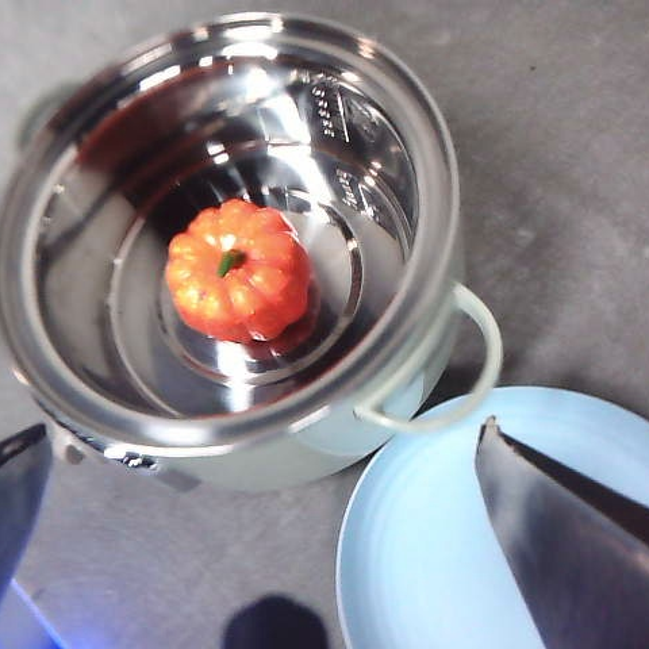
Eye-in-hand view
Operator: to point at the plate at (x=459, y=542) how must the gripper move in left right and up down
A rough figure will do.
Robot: right 0.11 m, then down 0.16 m
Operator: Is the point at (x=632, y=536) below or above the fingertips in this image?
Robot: below
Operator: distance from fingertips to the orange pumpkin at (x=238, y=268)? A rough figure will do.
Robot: about 0.18 m
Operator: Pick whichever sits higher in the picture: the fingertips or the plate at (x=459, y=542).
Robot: the fingertips
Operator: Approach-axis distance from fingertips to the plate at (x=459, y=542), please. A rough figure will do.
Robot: about 0.15 m
